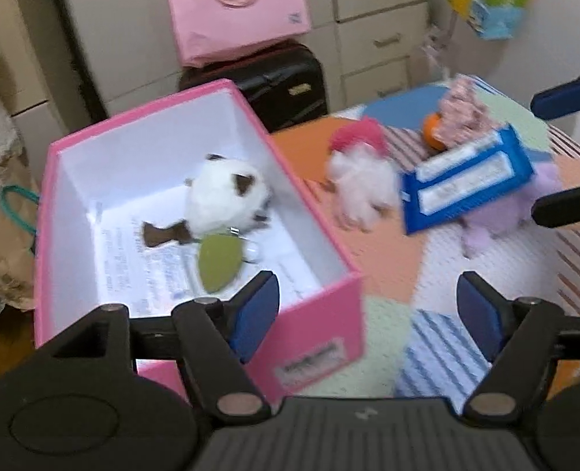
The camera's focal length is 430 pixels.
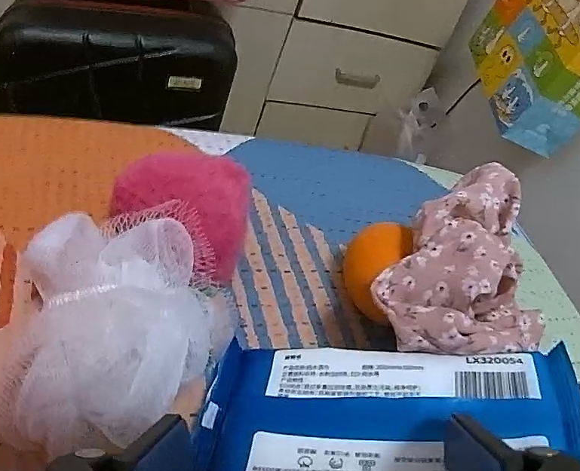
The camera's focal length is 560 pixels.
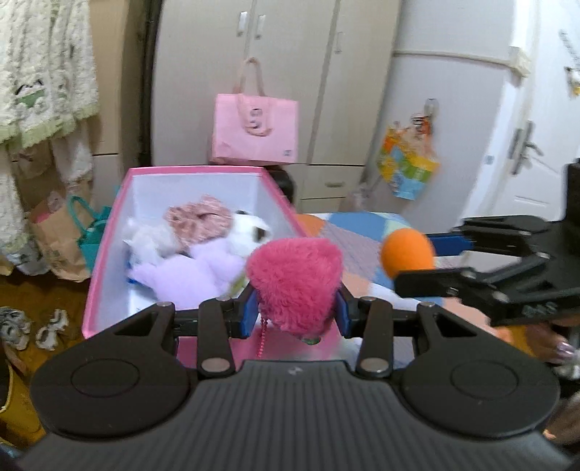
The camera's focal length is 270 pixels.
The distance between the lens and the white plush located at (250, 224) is 34 centimeters.
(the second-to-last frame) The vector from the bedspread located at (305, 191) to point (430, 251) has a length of 13 centimeters.
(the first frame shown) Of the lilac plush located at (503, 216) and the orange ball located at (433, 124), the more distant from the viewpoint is the orange ball.
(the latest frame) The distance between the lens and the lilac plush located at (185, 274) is 27 centimeters.
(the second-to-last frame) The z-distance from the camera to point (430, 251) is 20 centimeters.
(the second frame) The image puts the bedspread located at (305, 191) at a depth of 31 centimeters.
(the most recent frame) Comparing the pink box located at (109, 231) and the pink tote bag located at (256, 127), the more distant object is the pink tote bag.
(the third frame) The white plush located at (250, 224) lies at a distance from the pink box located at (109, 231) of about 18 centimeters.
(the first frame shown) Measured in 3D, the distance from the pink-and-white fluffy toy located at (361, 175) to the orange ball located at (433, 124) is 12 centimeters.
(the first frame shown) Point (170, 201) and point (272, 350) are 27 centimeters apart.
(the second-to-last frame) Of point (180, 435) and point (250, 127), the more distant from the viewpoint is point (250, 127).
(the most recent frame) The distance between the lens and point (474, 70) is 70 centimeters.
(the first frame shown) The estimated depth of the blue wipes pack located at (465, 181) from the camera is 36 centimeters.
